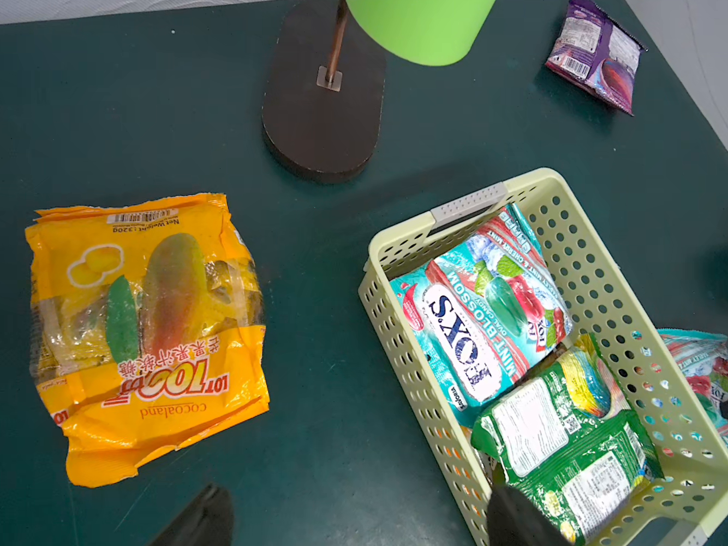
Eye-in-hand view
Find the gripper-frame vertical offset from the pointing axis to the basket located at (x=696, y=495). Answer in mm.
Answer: Down 176 mm
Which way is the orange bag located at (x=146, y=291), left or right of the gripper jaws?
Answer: Left
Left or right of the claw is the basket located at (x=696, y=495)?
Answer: Right
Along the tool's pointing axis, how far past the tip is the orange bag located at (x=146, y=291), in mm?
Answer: 162 mm
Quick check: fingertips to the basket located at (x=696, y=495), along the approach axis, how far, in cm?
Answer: 13.3 cm
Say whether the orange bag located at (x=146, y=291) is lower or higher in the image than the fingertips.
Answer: Higher
